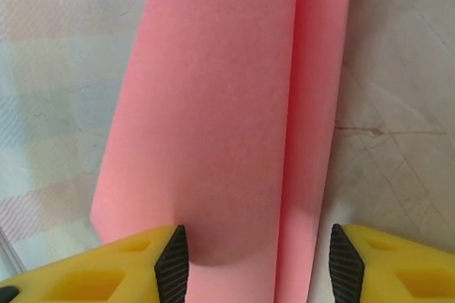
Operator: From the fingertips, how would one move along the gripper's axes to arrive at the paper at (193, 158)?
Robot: 0.6 inches to the left, 0.9 inches up, 0.1 inches forward
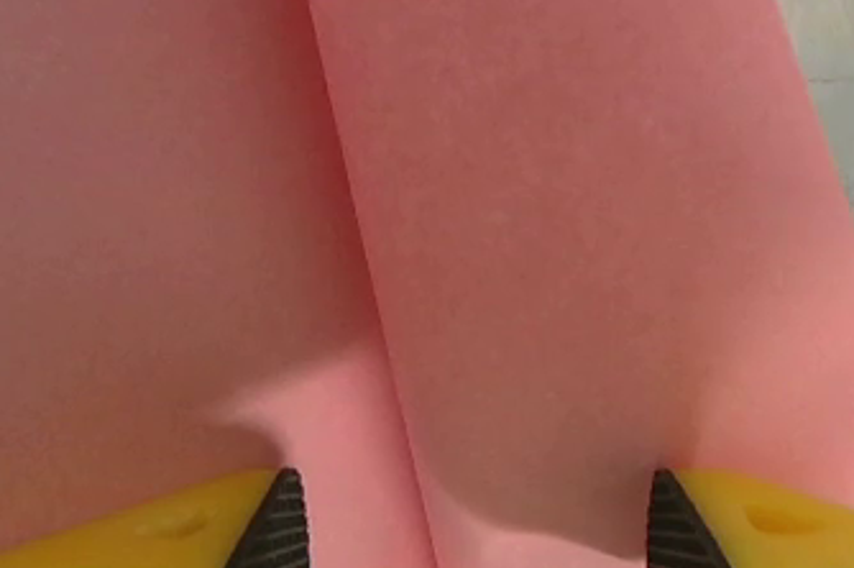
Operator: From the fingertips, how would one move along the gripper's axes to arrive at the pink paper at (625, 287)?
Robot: 0.5 inches to the right, 0.8 inches up, 0.2 inches forward
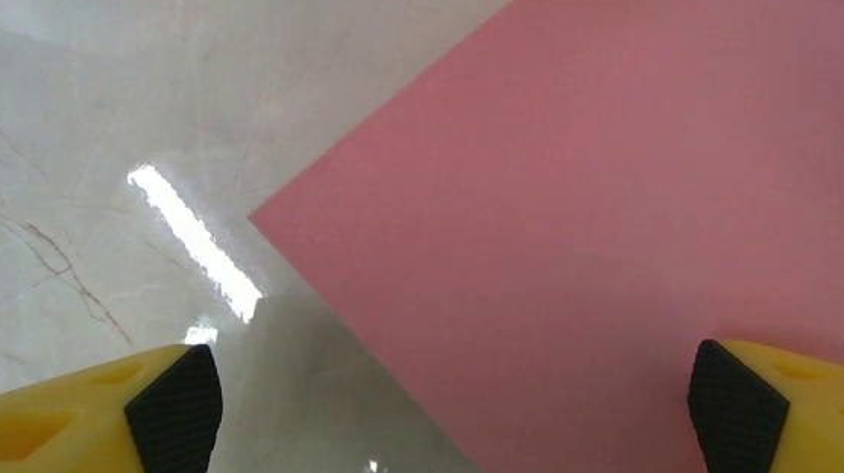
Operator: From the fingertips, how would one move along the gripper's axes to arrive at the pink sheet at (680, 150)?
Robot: 1.5 inches to the right, 1.1 inches up, 1.0 inches forward
